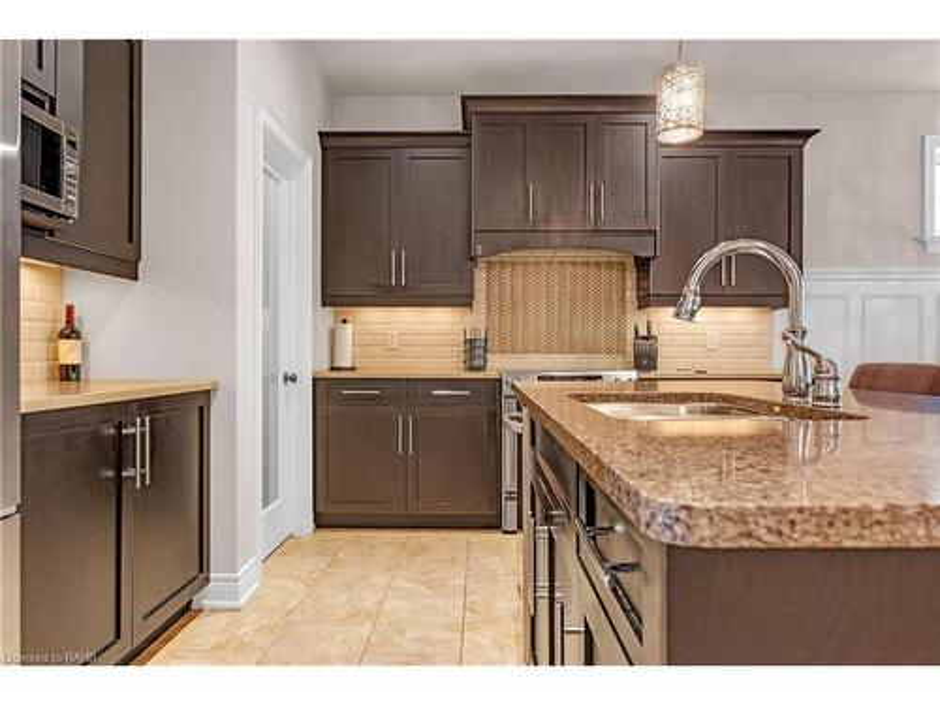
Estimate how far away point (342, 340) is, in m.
4.60
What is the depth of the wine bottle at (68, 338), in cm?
276.4
